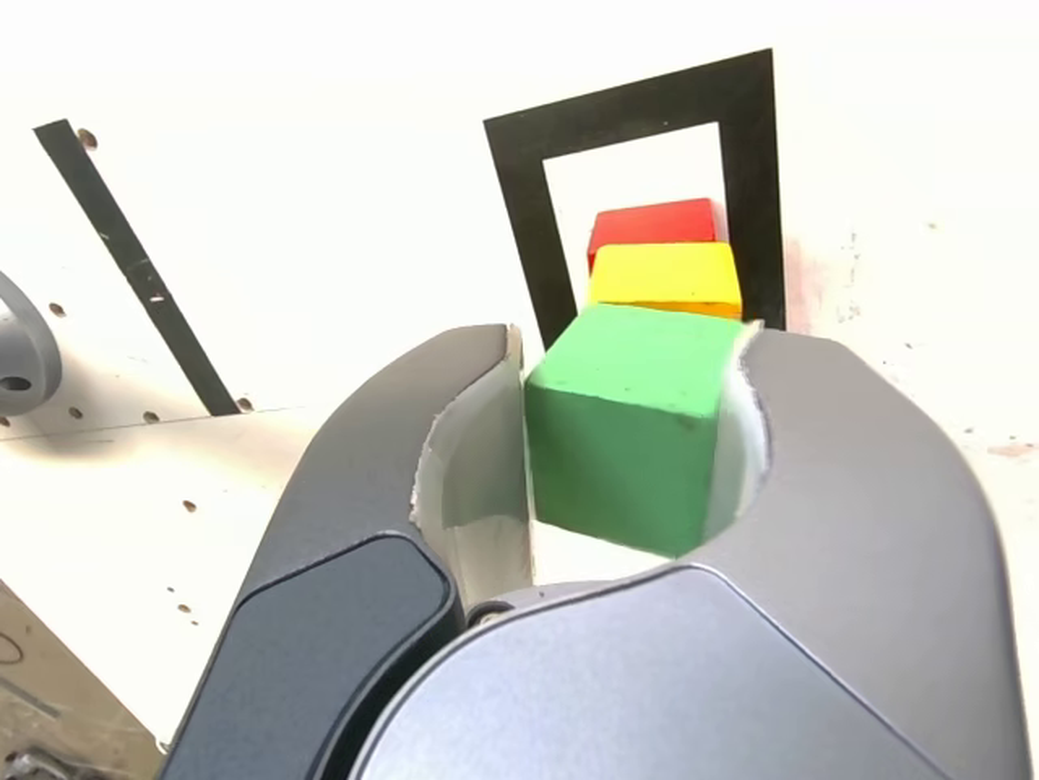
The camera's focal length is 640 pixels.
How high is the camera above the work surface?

9.3 inches

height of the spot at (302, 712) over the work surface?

8.2 inches

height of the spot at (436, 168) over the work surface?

0.0 inches

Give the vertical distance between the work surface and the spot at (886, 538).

7.3 inches

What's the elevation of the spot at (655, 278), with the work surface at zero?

2.8 inches

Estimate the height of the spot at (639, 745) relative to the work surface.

8.2 inches

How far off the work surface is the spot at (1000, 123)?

0.0 inches

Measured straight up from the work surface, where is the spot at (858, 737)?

8.1 inches

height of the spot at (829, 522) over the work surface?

7.2 inches

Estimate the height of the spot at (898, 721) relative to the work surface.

8.0 inches

